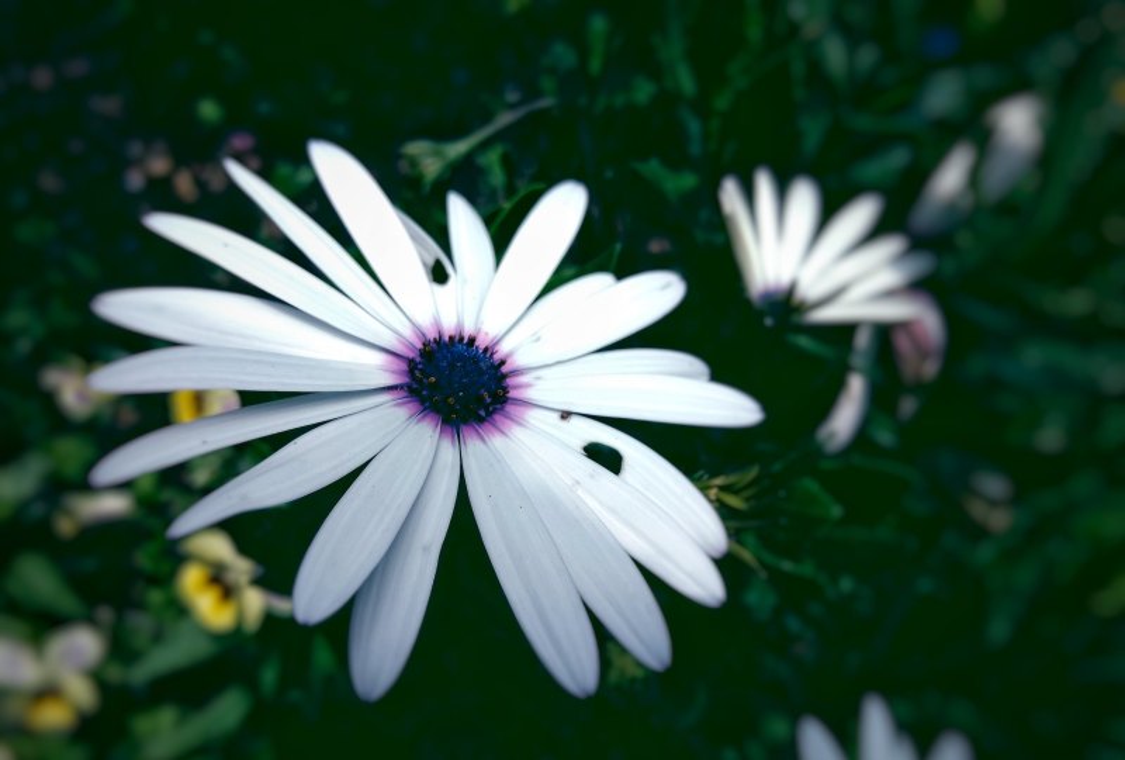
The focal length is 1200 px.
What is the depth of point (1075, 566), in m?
0.237
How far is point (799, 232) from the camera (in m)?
0.166
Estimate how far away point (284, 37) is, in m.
0.189
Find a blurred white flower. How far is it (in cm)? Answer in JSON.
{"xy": [820, 255], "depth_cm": 16.7}
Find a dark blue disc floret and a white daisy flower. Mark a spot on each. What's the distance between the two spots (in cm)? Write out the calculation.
Dark blue disc floret: at (457, 379), depth ≈ 12.7 cm
White daisy flower: at (439, 418), depth ≈ 12.4 cm
Offset across the image ≈ 0.4 cm
Depth offset = 12.7 - 12.4 = 0.3 cm
Total distance = √(offset across the image² + depth offset²) = √(0.4² + 0.3²) = 0.5 cm
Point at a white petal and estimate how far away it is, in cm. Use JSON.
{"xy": [234, 372], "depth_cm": 11.1}
